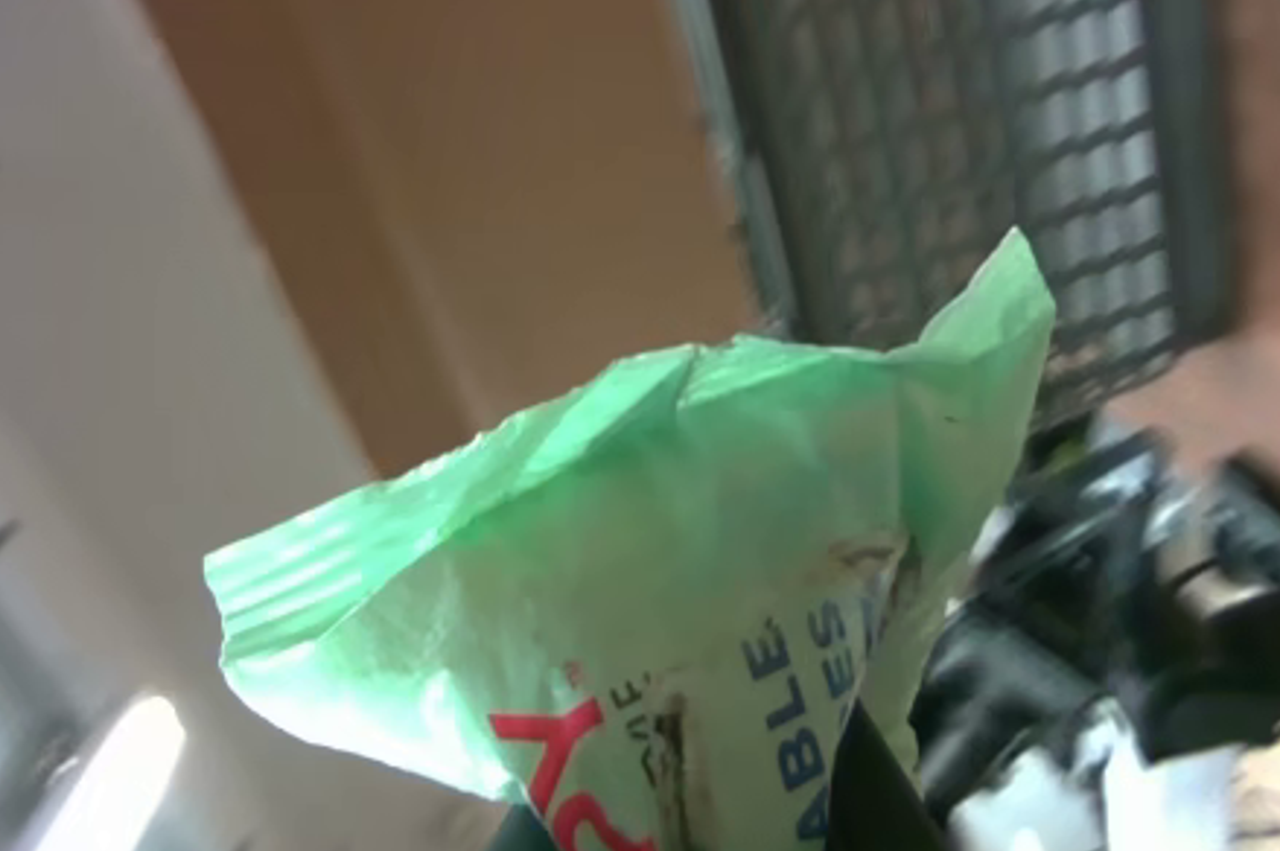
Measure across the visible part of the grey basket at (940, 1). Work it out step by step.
Physical span ≈ 28.9 cm
Edges: (715, 147), (1218, 109)
Span in pixels = √((1218 − 715)² + (147 − 109)²) = 504 px
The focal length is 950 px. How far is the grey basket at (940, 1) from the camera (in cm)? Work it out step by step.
Depth = focal length × physical span / span in pixels = 950 × 28.9 / 504 = 54.5 cm
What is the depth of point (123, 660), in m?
2.309
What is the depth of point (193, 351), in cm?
228.5
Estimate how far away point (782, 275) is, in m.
0.515
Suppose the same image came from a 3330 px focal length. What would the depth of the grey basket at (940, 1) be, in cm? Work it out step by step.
Depth = focal length × physical span / span in pixels = 3330 × 28.9 / 504 = 190.9 cm
